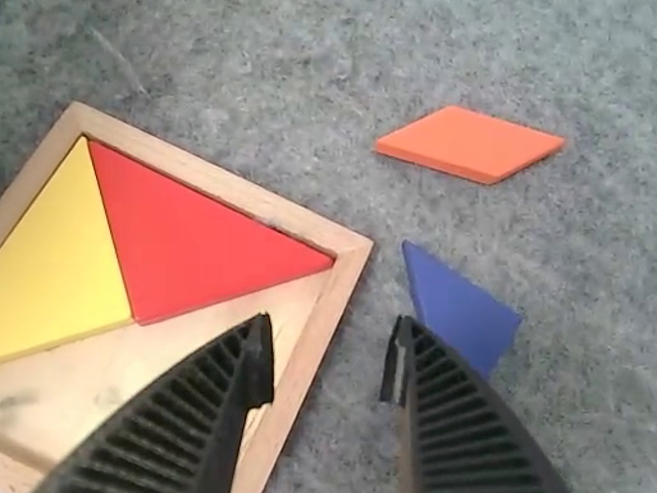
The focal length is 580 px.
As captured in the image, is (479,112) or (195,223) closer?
(195,223)

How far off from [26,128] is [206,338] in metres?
0.11

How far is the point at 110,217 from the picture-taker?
19.9 cm

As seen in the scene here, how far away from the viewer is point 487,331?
20.4cm

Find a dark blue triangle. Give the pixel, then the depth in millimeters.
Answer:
(459, 310), 205 millimeters

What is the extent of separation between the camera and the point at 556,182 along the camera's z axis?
9.34 inches

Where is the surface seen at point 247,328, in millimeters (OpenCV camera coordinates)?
(-18, 18, 129)

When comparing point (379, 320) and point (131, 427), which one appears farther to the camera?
point (379, 320)

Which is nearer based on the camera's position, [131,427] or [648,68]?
[131,427]

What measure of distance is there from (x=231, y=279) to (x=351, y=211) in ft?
0.18

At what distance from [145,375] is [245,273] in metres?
0.05

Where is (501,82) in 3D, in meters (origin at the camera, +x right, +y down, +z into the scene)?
(0.073, -0.069, 0.249)

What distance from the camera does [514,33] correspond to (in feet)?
0.84

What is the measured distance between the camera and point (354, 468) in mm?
194

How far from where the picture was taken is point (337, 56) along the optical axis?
24.2cm

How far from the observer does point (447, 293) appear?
0.21 m

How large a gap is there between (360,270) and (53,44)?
0.15 meters

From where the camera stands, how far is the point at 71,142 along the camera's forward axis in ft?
0.68

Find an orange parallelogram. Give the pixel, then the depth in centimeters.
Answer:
[468,141], 23.0 centimeters
